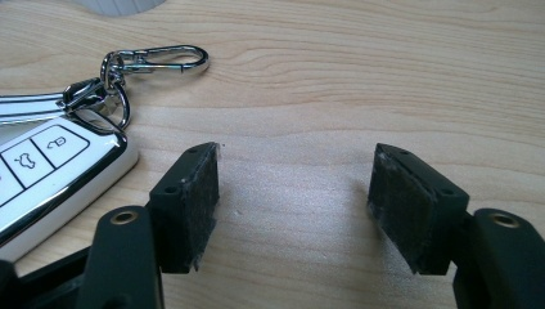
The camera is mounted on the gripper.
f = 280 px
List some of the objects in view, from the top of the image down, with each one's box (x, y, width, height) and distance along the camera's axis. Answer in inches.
silver metal keychain clip: [0, 45, 210, 85], 4.7 in
white car key fob: [0, 117, 138, 144], 3.7 in

